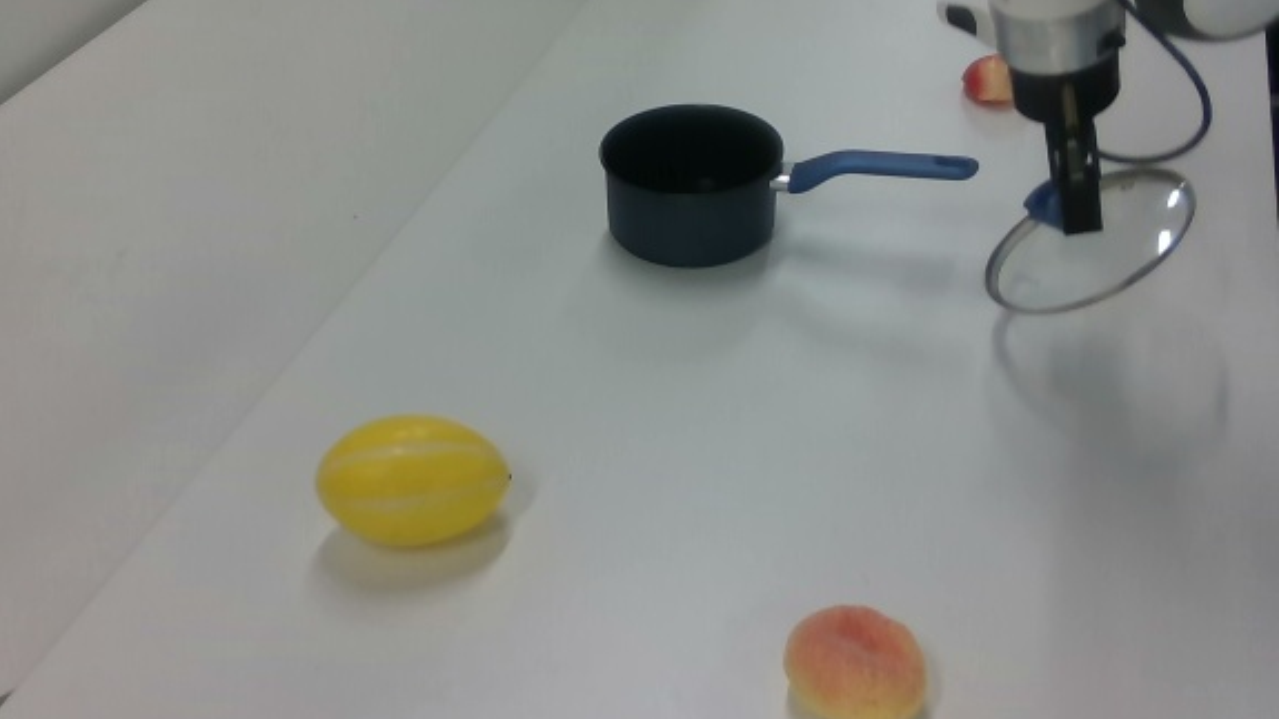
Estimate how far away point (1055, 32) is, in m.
0.91
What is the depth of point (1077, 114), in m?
0.97
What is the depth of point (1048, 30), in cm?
90.9
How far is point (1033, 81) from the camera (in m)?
0.96
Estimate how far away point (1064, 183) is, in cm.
97.8
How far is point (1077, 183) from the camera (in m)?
0.98
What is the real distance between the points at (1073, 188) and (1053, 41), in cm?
12.1
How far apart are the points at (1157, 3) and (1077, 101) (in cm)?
15.9
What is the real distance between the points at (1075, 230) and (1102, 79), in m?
0.14
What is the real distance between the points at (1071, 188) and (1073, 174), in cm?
1.1
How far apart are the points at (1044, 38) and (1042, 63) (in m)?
0.02
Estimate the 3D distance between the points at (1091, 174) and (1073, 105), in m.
0.05
